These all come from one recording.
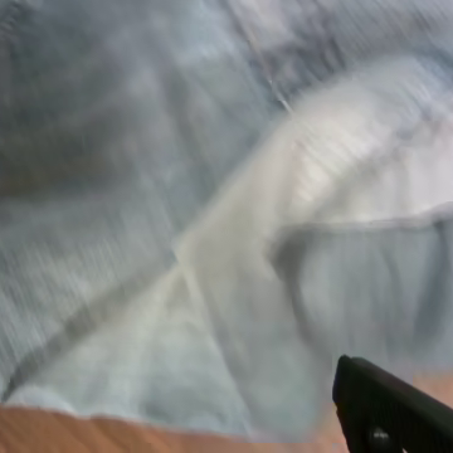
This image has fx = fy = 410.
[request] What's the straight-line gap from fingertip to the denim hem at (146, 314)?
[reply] approximately 11.7 cm
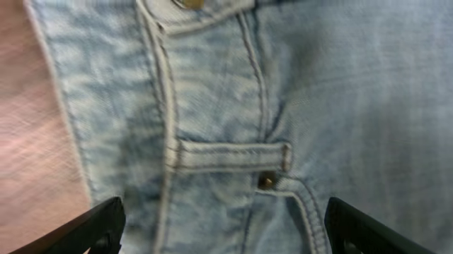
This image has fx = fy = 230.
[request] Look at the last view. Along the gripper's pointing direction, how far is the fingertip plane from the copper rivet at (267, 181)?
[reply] approximately 2.6 cm
